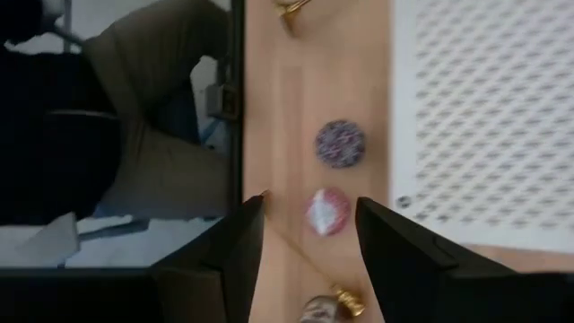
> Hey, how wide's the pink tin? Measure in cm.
Roughly 5.0 centimetres
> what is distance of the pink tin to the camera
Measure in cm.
Roughly 36.1 centimetres
